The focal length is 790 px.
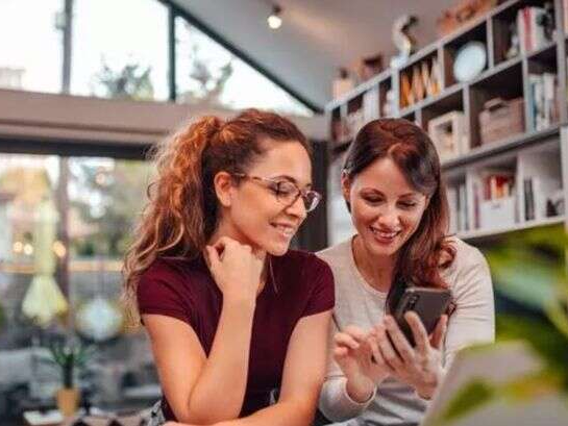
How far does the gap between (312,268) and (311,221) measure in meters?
4.21

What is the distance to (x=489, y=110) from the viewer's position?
12.3 feet

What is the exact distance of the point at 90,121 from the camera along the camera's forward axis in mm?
5111

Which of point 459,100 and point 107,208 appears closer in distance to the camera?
point 459,100

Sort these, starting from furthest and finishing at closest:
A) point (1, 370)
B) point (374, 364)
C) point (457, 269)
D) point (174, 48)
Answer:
point (174, 48), point (1, 370), point (457, 269), point (374, 364)

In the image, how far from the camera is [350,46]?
526 centimetres

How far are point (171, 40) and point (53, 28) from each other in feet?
2.81

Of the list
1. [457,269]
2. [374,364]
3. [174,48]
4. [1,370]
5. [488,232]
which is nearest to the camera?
[374,364]

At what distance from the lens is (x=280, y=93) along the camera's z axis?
6129 mm

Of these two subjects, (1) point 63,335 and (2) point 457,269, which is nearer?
(2) point 457,269

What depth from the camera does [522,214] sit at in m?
3.44

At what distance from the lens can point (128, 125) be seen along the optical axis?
522 centimetres

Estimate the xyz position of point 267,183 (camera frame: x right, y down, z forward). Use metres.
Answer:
(-0.03, -0.05, 1.40)

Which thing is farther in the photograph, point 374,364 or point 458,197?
point 458,197

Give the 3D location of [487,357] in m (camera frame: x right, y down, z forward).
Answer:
(0.20, 0.14, 0.77)

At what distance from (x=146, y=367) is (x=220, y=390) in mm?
4297

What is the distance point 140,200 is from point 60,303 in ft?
2.84

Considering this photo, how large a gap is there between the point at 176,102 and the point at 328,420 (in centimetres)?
430

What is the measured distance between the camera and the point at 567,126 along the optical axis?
10.3 feet

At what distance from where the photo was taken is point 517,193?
351 centimetres

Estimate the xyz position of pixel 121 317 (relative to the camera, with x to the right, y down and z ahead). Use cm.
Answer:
(-109, 70, 532)

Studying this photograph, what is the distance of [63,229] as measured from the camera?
5.27m

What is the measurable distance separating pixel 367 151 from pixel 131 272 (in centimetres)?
54
